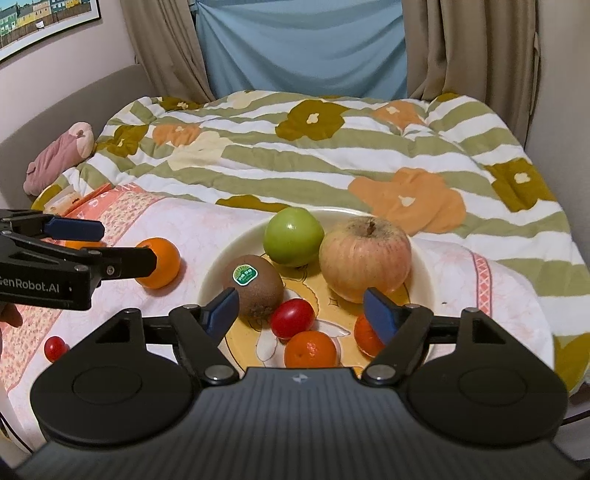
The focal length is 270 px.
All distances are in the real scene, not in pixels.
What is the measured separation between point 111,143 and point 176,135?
0.34m

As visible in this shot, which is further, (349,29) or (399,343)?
(349,29)

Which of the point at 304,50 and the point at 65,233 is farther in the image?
the point at 304,50

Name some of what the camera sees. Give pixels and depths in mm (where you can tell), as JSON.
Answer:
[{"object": "stray cherry tomato", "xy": [55, 347]}, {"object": "plate", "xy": [424, 259], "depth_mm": 217}]

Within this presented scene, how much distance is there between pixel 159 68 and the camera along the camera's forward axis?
1.32 m

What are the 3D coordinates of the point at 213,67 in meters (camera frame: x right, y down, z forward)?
(-0.520, -0.979, 1.411)

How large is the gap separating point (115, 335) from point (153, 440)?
1.94 inches

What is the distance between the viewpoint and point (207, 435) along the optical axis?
3.7cm

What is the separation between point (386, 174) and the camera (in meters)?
0.67

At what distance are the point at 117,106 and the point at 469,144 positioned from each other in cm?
166.8

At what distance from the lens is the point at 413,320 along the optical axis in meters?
0.08

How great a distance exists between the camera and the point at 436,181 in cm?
60.8

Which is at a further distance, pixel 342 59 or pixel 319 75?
pixel 319 75

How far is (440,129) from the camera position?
0.85 metres

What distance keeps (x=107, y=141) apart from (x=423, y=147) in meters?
1.30

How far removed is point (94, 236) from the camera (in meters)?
0.19

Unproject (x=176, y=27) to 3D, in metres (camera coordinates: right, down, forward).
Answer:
(-0.675, -1.105, 1.105)

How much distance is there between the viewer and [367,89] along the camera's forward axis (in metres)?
1.27
